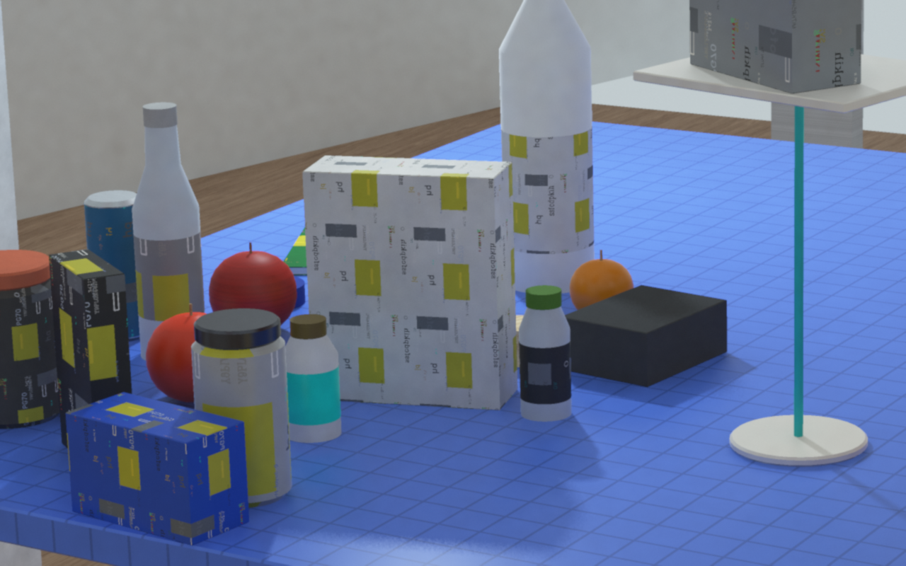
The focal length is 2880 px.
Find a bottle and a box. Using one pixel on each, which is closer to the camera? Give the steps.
Bottle: pixel (544, 356), depth ≈ 239.2 cm
Box: pixel (158, 468), depth ≈ 215.2 cm
Depths: 215.2 < 239.2
Closer to the camera: box
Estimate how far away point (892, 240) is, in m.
2.94
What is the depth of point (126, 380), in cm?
230.2
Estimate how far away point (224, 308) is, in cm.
265.0
